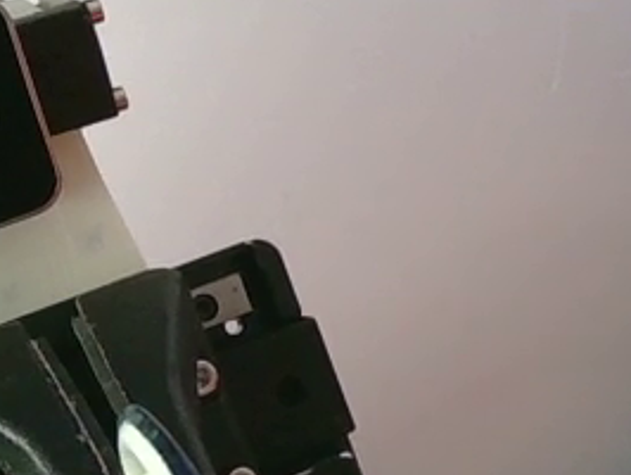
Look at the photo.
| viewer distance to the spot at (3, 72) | 16.8 cm. |
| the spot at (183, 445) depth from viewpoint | 12.1 cm. |
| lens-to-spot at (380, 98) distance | 68.5 cm. |
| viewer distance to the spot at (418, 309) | 71.9 cm. |
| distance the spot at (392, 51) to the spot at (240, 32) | 11.0 cm. |
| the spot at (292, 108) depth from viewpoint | 68.3 cm. |
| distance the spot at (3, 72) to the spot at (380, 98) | 53.2 cm. |
